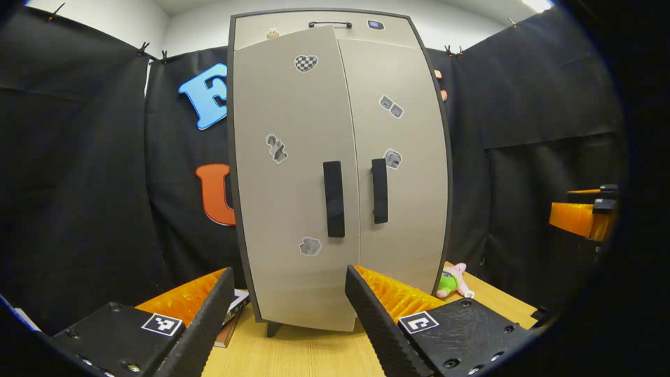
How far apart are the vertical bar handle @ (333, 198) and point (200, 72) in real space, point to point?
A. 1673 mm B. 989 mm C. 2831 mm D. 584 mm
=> B.
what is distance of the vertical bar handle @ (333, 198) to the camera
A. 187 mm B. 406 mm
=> B.
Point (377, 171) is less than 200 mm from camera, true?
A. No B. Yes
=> A.
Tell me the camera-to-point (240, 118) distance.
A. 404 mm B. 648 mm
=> A.
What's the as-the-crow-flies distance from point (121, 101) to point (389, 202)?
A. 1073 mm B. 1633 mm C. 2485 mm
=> A.
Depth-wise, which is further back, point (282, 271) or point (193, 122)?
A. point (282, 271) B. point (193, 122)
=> B.
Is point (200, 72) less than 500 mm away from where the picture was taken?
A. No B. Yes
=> A.
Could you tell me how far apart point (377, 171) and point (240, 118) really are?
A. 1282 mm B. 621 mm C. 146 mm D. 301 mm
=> D.
